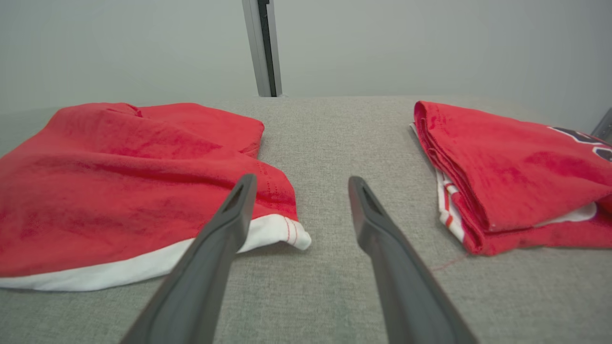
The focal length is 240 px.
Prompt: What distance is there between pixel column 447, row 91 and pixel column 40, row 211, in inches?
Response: 31.0 inches

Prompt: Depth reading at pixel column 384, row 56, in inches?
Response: 23.5 inches

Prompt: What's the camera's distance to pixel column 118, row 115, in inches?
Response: 7.0 inches

